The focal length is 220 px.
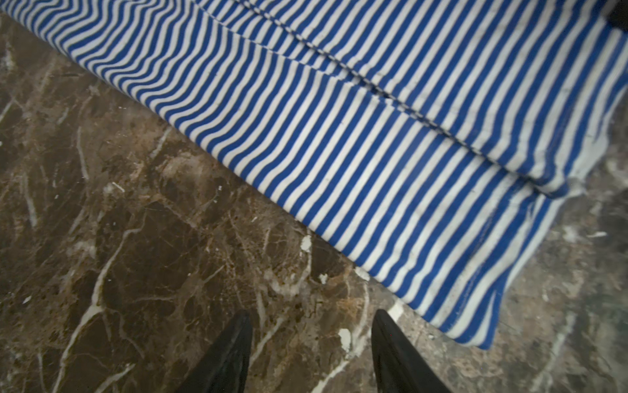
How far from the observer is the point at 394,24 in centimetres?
14.8

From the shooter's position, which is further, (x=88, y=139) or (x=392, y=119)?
(x=88, y=139)

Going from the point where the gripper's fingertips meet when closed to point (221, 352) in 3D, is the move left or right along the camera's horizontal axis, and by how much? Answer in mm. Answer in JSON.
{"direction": "left", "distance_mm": 29}

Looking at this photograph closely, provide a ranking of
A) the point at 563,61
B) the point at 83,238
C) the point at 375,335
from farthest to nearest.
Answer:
the point at 83,238
the point at 563,61
the point at 375,335

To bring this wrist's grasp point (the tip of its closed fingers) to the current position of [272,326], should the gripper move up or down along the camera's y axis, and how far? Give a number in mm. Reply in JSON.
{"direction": "down", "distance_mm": 27}

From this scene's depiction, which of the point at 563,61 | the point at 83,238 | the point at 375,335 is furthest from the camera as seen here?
the point at 83,238

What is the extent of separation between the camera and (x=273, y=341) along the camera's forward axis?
13.9 cm

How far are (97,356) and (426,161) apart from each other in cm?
25.2

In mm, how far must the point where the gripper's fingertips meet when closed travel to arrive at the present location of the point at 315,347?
55

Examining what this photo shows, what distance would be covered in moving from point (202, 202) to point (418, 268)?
0.478 ft

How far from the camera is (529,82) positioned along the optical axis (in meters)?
0.13

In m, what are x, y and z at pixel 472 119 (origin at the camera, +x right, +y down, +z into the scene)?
(0.096, -0.042, 0.130)

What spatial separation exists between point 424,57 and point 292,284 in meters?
0.16

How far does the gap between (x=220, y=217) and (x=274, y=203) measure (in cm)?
3.8

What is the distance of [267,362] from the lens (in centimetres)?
13.8

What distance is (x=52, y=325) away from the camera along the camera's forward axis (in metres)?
0.16

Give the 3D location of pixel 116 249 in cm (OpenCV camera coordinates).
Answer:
(-14.1, 3.6, 15.8)

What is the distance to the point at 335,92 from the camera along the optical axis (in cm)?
14.5

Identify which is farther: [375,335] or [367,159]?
[367,159]

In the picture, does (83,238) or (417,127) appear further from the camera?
(83,238)

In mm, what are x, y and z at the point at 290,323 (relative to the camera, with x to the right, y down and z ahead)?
(-13, 75, 139)

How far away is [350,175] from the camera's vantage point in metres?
0.14

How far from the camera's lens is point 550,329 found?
0.12 m

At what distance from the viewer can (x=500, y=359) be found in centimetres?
12.5

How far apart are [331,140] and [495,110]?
9.8 centimetres

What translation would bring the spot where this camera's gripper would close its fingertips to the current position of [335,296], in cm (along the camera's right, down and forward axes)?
(1.5, 0.9, 4.3)

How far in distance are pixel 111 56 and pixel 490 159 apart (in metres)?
0.27
